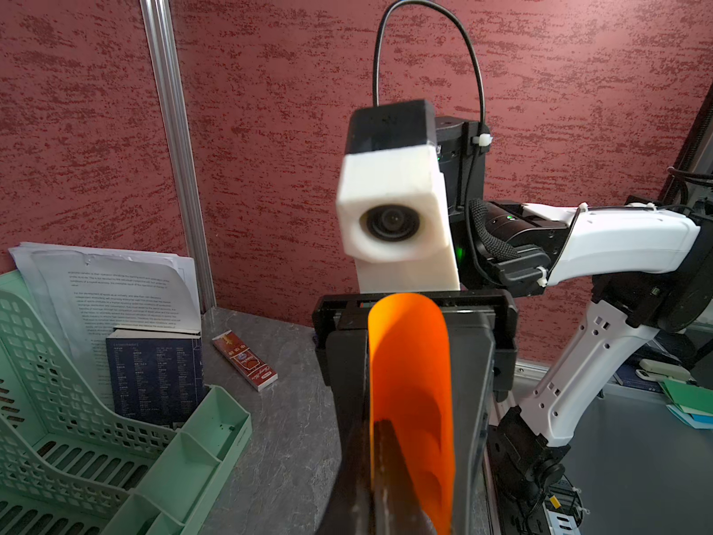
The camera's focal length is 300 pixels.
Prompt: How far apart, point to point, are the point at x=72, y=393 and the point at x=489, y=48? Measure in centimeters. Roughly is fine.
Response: Roughly 86 cm.

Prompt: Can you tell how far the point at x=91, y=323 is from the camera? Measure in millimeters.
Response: Roughly 500 mm.

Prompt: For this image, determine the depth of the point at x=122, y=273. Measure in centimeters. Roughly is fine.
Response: Roughly 47 cm.

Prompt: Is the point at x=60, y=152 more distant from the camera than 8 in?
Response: Yep.

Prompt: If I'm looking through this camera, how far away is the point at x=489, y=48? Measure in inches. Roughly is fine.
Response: Roughly 20 in.

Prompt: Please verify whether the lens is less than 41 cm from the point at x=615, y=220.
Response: Yep.

